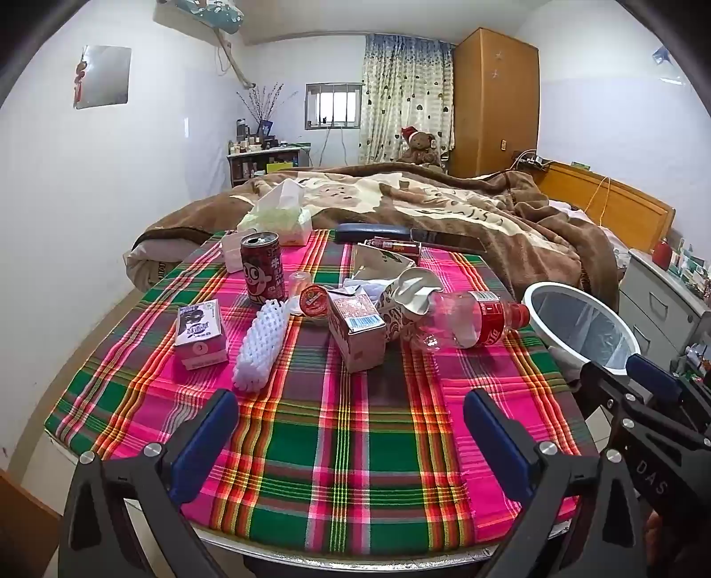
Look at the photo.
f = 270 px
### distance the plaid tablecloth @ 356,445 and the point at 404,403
5.8 centimetres

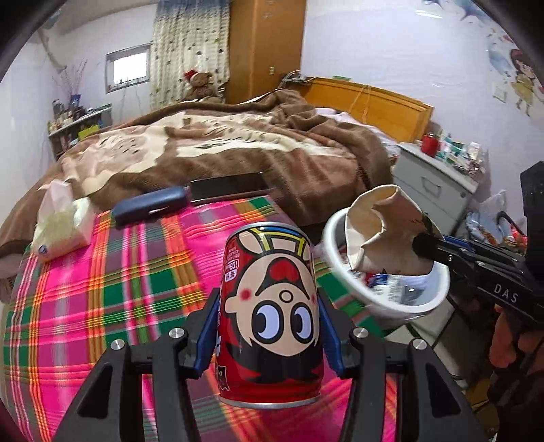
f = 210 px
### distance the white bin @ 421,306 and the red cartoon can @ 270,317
25.5 centimetres

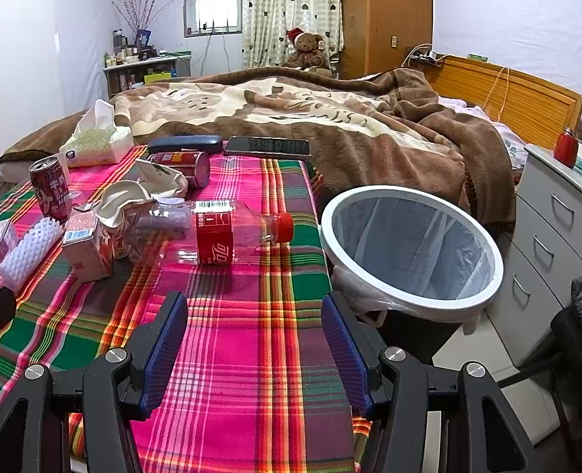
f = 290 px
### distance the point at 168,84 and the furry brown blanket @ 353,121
129.5 centimetres

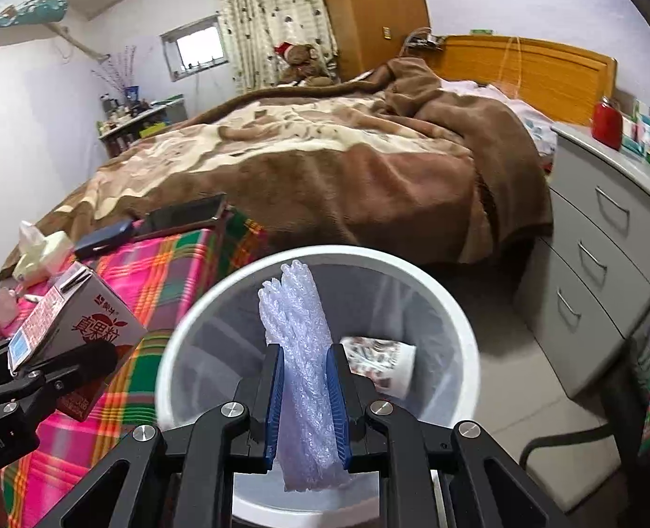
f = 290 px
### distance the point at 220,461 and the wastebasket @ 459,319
18.9 centimetres

